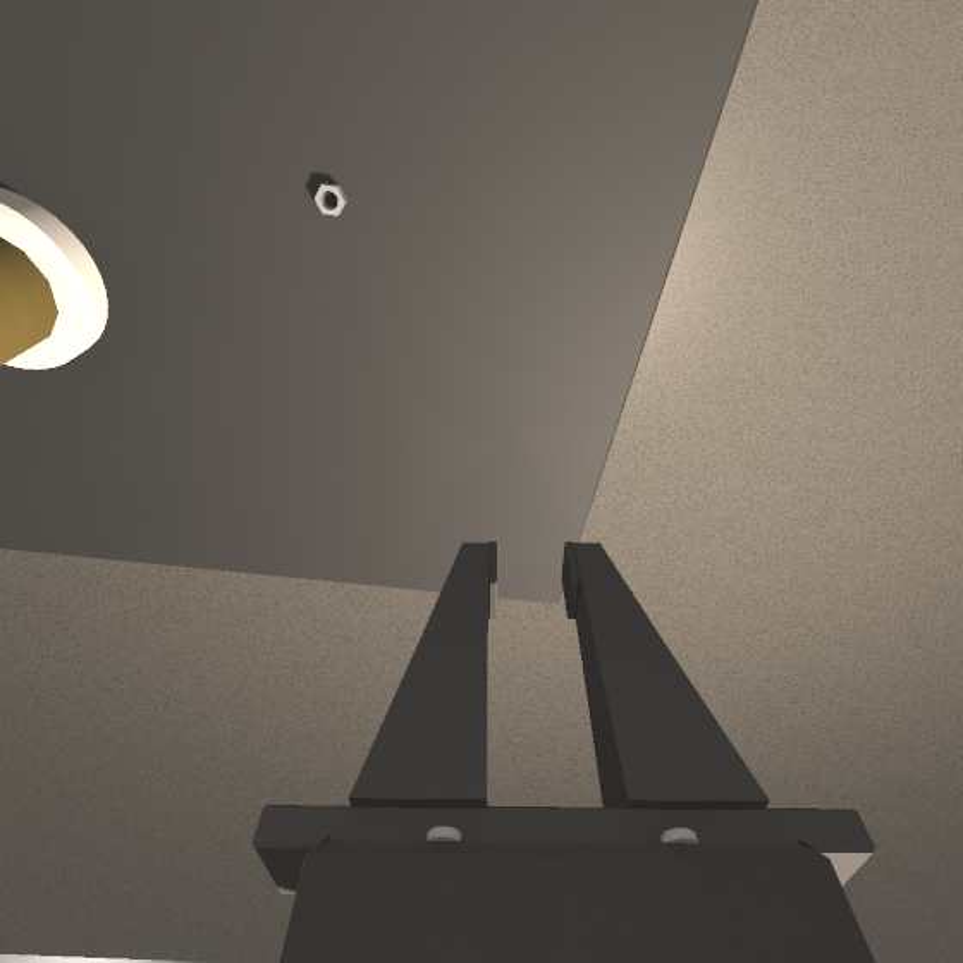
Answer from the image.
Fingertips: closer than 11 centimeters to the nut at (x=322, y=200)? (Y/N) N.
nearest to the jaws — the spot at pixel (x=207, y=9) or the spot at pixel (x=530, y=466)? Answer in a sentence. Among the spot at pixel (x=207, y=9) and the spot at pixel (x=530, y=466), the end effector's fingertips are closer to the spot at pixel (x=530, y=466).
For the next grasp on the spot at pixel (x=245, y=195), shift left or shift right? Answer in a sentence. To center on the spot at pixel (x=245, y=195), the arm must translate left.
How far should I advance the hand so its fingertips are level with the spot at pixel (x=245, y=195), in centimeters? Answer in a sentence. Moving straight along its axis, the tool tip reaches the level of the spot at pixel (x=245, y=195) after 19.8 centimeters.
